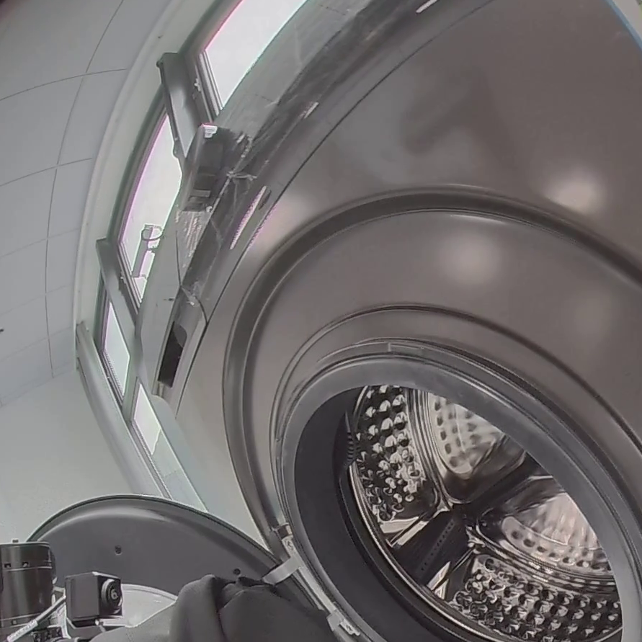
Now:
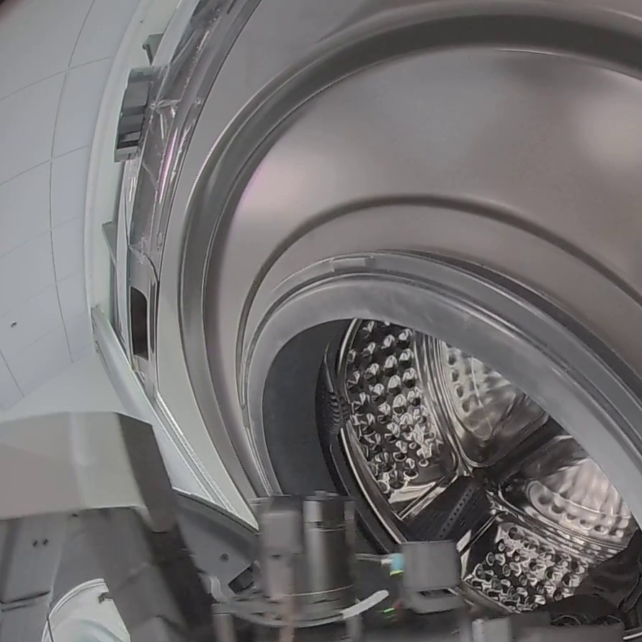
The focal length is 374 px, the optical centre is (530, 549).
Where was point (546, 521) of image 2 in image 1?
[519, 553]
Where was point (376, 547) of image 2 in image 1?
[372, 570]
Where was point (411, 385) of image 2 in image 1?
[401, 427]
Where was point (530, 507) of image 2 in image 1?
[505, 541]
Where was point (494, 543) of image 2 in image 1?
[472, 573]
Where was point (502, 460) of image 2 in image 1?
[480, 498]
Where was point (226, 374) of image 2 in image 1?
[263, 410]
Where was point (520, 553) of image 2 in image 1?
[495, 582]
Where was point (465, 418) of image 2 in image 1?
[448, 459]
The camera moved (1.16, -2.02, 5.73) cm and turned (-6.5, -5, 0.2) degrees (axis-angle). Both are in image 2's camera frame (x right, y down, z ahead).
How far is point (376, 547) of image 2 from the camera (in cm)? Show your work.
Match in image 1: (372, 570)
Lens distortion: too large to triangulate
Depth ≈ 34.9 cm
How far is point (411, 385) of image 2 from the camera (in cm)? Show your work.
Match in image 1: (401, 427)
Lens distortion: too large to triangulate
Depth ≈ 48.1 cm
